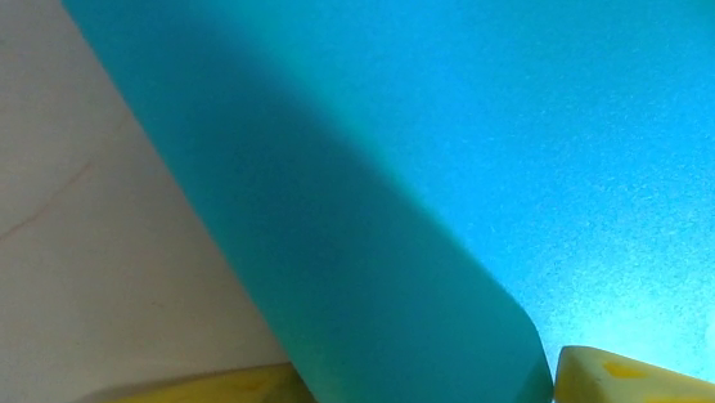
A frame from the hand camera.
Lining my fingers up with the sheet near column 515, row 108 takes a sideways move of 1.4 cm to the right.
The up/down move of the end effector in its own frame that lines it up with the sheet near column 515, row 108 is 4.9 cm up.
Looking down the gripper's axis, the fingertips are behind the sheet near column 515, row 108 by 0.6 cm.
